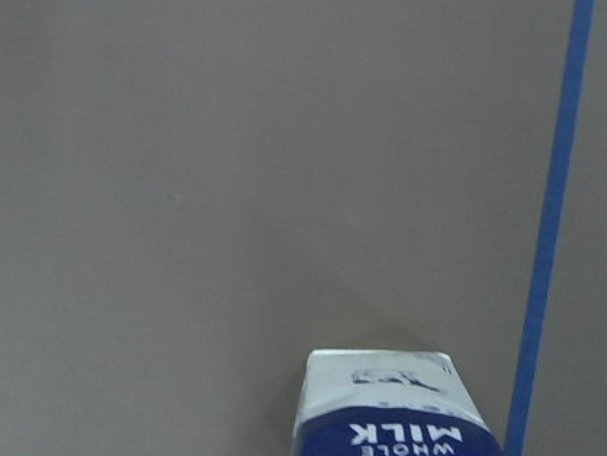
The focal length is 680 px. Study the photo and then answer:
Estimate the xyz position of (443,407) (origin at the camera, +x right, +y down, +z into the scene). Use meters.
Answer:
(0.053, 0.068, 0.251)

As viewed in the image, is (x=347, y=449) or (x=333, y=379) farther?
(x=333, y=379)

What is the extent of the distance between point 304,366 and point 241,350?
34 mm

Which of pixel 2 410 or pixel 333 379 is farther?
pixel 2 410

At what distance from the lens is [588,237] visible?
0.349 meters

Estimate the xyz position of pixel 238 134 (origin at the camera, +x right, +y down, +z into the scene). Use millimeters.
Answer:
(-34, -49, 357)

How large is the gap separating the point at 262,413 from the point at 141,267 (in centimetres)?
10.1

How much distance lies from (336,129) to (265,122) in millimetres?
37

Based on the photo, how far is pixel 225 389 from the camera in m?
0.363

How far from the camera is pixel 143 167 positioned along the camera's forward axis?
1.181 ft

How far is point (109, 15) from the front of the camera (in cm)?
35.7

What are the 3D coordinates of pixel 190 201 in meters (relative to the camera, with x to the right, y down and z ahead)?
(-0.059, -0.014, 0.359)

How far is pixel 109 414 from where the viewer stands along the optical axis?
0.366 meters

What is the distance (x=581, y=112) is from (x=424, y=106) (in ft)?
0.268

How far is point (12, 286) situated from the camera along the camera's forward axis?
1.201ft

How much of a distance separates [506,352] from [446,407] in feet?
0.377

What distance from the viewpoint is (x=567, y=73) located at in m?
0.347

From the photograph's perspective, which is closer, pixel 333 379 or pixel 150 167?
pixel 333 379

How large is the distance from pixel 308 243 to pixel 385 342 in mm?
67

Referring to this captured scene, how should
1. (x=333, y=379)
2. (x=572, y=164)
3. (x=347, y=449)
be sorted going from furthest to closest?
(x=572, y=164) > (x=333, y=379) > (x=347, y=449)

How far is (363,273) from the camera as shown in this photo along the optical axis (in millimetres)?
356

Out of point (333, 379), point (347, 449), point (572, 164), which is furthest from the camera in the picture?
point (572, 164)

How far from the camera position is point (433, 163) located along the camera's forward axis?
35.2cm
